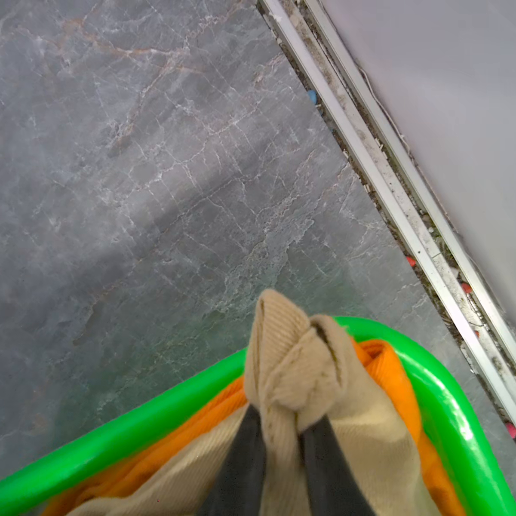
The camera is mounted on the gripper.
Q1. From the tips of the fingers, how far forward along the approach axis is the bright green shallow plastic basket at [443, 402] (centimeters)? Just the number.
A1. 2

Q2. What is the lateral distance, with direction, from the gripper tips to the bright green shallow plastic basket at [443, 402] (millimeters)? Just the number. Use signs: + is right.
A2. 67

